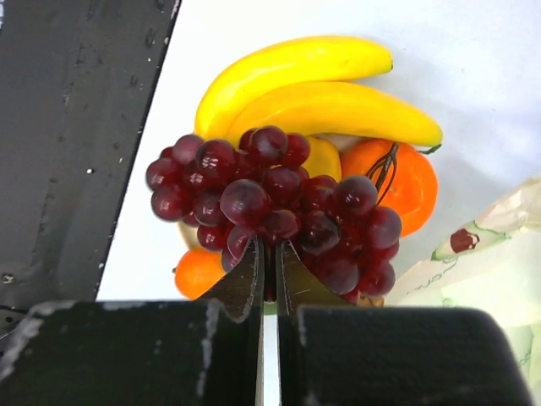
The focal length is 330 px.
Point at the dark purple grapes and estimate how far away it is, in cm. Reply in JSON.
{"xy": [262, 194], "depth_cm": 14.4}
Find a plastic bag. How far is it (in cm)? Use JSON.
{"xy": [481, 279], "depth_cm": 34.8}
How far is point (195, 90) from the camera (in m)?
0.282
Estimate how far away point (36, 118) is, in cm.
27.3
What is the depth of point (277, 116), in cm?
22.3
